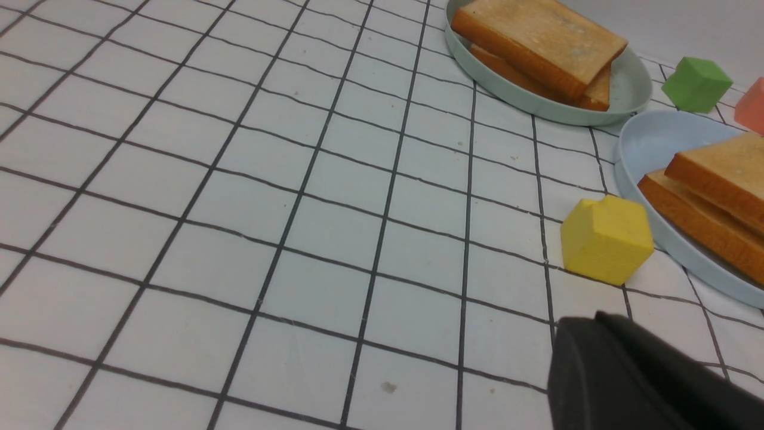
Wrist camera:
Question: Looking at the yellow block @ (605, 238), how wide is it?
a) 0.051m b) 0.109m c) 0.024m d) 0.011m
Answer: a

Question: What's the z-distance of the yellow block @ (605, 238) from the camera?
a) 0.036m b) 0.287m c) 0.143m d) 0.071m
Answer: b

